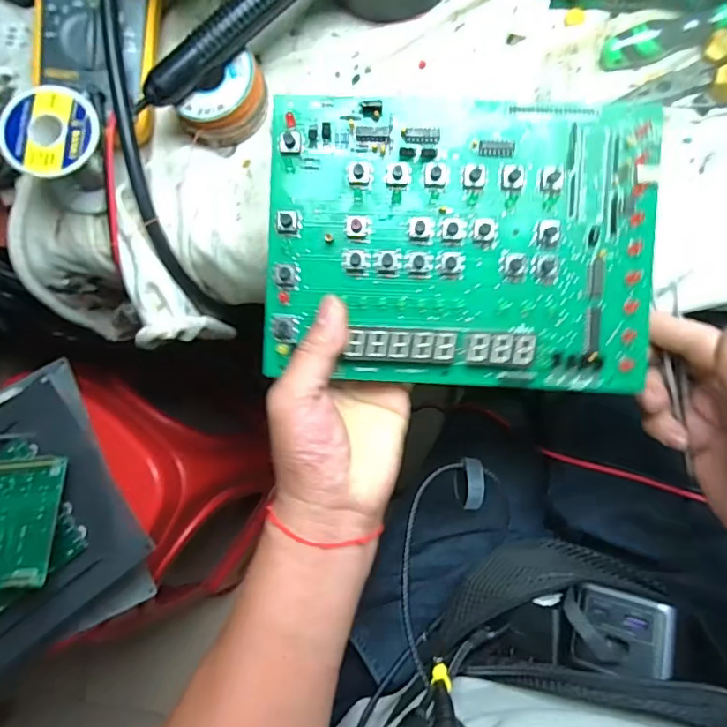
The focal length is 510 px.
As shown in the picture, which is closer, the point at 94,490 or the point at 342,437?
the point at 342,437

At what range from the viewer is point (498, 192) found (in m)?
0.287

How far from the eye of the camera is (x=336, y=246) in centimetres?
29.2

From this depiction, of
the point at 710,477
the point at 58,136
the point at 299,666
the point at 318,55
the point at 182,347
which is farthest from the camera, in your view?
the point at 182,347

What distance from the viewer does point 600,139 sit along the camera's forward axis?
0.281m

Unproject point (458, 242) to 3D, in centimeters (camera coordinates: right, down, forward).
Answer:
(5.4, -6.9, 28.9)

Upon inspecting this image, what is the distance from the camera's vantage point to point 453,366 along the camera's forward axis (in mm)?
292

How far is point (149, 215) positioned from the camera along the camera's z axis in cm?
38.6

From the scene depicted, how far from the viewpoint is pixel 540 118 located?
28.2cm

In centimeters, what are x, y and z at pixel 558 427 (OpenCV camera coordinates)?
(17.2, 5.6, 44.8)

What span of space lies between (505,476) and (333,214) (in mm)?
305

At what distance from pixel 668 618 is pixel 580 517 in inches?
4.73

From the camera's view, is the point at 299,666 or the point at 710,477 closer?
the point at 299,666

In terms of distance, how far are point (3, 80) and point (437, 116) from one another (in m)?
0.361

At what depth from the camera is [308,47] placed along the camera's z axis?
0.397 m

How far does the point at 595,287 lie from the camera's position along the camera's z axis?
28.6 cm

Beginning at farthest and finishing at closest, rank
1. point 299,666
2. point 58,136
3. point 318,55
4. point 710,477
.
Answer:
1. point 318,55
2. point 58,136
3. point 710,477
4. point 299,666

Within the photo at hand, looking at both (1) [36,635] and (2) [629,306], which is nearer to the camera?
(2) [629,306]

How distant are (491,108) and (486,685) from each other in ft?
1.123

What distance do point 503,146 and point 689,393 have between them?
0.599ft

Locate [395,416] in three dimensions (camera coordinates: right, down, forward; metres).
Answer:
(0.019, 0.032, 0.302)

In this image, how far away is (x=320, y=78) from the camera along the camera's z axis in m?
0.390

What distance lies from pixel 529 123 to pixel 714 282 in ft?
0.569
